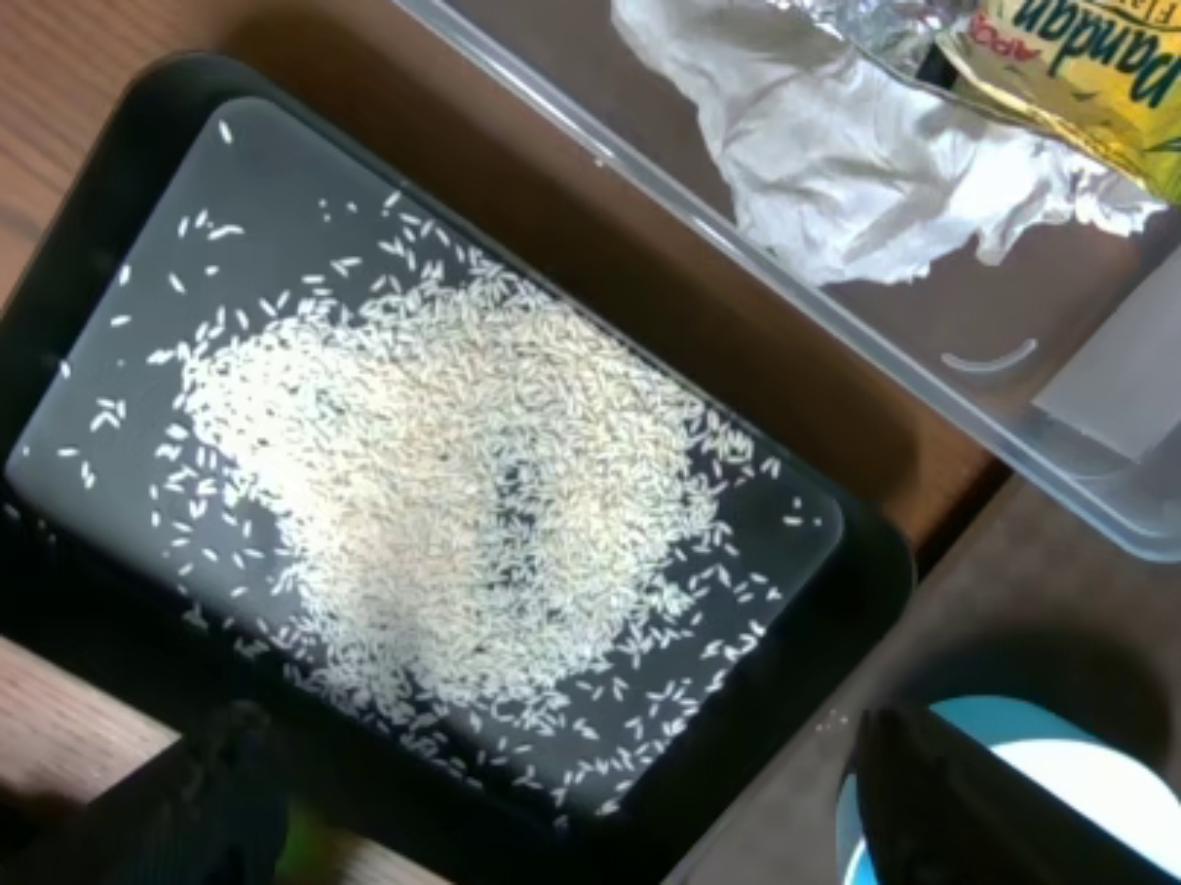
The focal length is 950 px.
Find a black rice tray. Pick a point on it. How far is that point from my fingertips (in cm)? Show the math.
Where the fingertips would meet: pixel (551, 754), depth ≈ 9.5 cm
Black rice tray: pixel (92, 530), depth ≈ 32.1 cm
Ahead = object depth − fingertip depth = 32.1 − 9.5 = 22.6 cm
Right of the fingertips ≈ -15.8 cm
Down from the fingertips ≈ 0.4 cm
Straight-line distance = √(ahead² + right² + down²) = √(22.6² + (-15.8)² + 0.4²) = 27.6 cm
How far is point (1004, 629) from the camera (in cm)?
34.2
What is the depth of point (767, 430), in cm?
32.0
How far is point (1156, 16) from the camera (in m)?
0.23
